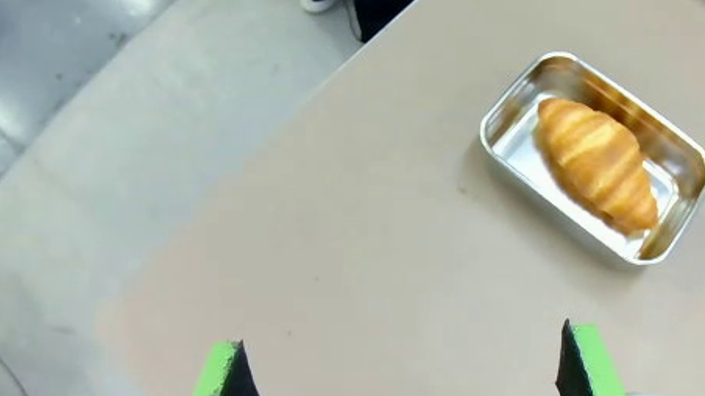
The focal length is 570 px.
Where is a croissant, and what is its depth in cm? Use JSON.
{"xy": [591, 150], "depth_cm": 45.7}
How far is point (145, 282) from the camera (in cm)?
47.0
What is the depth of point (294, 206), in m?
0.492
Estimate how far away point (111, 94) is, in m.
1.633
